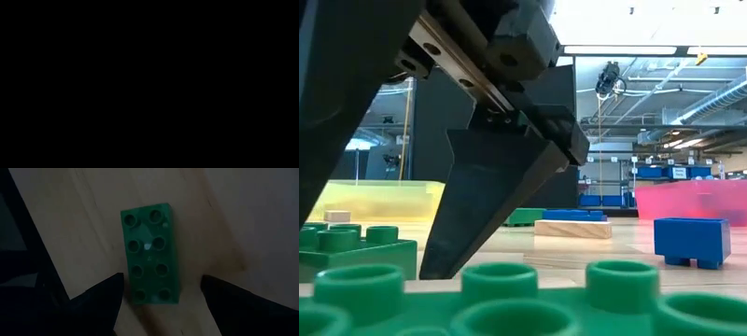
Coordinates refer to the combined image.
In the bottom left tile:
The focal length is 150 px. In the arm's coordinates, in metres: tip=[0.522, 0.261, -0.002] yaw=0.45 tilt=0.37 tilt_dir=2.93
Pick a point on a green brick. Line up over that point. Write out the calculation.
Green brick: pixel (150, 257)
Where the gripper would land: (165, 278)
Offset right in the picture ~ -0.006 m
Offset up in the picture ~ 0.017 m
Picture right, in the arm's axes = (cos(yaw), sin(yaw)) = (cos(0.45), sin(0.45)) = (0.900, 0.435)
Picture up, in the arm's axes = (-sin(yaw), cos(yaw)) = (-0.435, 0.900)
Move = offset right * picture right + offset up * picture up = -0.006 * (0.900, 0.435) + 0.017 * (-0.435, 0.900) = (-0.013, 0.013) m
Target = tip + move = (0.522, 0.261) + (-0.013, 0.013) = (0.509, 0.274) m
Length of the move = sqrt((-0.013)**2 + 0.013**2) = 0.018 m
Lined up before moving (within 0.02 m)? 0.018 < 0.02, so yes
